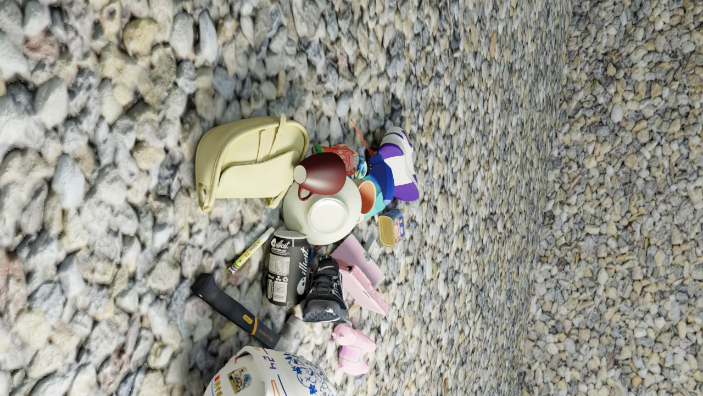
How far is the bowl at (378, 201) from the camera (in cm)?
130.8
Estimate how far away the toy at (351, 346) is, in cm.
131.6
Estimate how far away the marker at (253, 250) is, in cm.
101.5
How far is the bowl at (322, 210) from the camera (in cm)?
107.9
